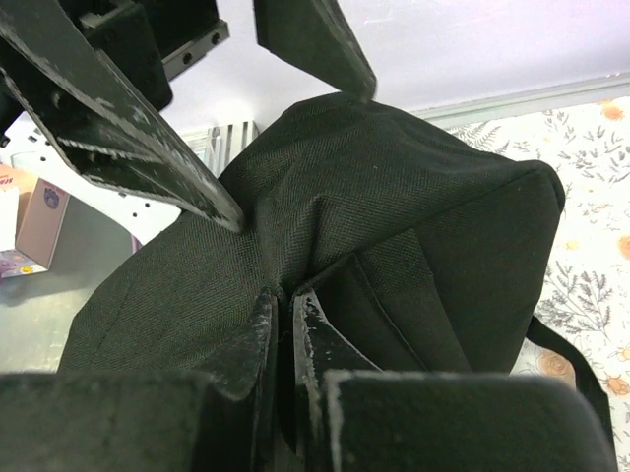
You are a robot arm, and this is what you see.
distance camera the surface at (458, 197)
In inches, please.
6.0 inches
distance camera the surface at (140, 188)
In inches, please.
6.8 inches
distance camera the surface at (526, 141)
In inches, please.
25.4 inches
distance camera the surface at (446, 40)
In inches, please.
26.1 inches
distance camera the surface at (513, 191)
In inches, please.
6.5 inches
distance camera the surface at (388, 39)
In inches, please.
25.8 inches
